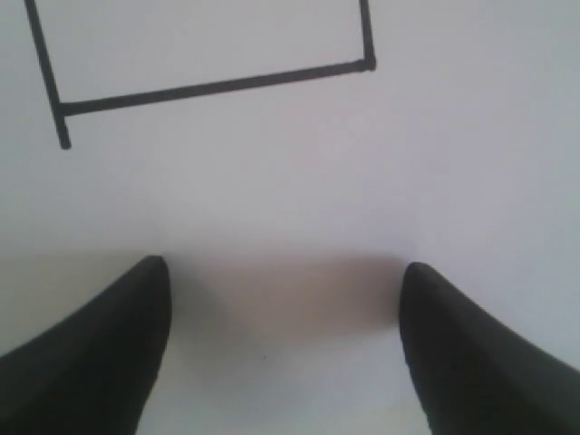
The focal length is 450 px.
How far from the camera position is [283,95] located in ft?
0.39

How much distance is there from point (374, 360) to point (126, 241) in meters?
0.08

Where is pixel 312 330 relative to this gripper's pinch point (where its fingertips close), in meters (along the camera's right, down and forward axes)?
(0.007, 0.006, 0.009)

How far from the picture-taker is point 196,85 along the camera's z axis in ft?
0.39

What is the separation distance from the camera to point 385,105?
12.0 cm

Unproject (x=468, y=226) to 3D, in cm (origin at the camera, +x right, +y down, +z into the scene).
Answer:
(5.1, 0.8, 12.6)

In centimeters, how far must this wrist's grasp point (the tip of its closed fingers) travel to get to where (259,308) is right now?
1.1

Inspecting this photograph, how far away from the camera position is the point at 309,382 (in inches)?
5.17

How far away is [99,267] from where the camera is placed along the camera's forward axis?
4.89 inches

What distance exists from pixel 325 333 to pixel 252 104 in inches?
2.67

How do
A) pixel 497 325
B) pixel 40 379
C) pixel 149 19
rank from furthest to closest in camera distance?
pixel 149 19
pixel 497 325
pixel 40 379

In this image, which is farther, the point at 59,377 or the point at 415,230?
the point at 415,230

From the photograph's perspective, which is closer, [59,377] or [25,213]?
[59,377]

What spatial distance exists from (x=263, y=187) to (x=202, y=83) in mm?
32

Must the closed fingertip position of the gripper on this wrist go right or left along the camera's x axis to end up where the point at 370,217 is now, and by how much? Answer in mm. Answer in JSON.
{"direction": "right", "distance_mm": 23}

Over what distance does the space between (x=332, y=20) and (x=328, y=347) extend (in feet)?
0.30

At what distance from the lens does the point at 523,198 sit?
0.12 m

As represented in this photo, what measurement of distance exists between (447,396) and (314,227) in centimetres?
5.2

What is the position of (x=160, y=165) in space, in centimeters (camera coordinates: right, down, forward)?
(-3.4, -0.9, 12.1)

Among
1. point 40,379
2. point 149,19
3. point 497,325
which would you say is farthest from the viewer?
point 149,19

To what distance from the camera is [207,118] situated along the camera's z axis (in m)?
0.12

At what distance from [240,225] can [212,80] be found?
40mm

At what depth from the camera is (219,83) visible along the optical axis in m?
0.12

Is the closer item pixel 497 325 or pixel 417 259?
pixel 497 325

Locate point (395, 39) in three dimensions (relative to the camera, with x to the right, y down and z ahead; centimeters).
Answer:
(2.8, -4.2, 11.8)

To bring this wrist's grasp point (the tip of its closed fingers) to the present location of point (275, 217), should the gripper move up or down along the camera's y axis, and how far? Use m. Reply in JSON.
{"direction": "up", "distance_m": 0.026}

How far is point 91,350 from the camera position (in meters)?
0.08
